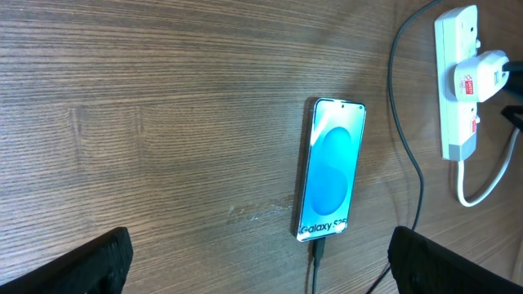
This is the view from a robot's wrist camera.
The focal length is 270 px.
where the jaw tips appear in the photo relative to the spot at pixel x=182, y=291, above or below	above
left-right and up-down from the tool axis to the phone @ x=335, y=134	7.3 cm right, 3.2 cm down
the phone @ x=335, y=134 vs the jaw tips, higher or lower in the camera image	higher
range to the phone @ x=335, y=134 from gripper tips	19.0 cm
